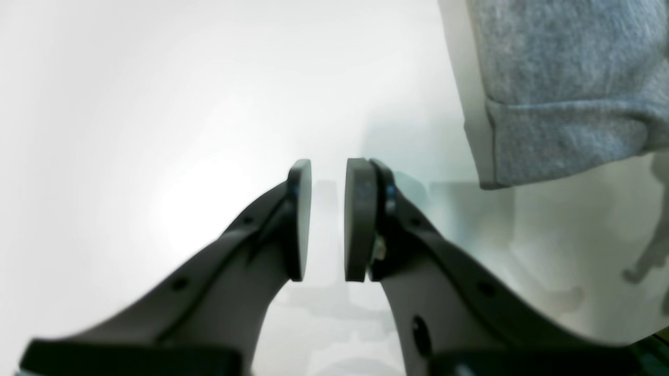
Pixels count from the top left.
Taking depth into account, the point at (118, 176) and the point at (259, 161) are 86 mm apart.
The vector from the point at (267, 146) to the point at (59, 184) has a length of 132 mm.
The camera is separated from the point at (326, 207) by 164 mm.
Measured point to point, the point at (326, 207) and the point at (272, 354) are 102 mm apart.
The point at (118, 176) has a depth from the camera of 167 mm.
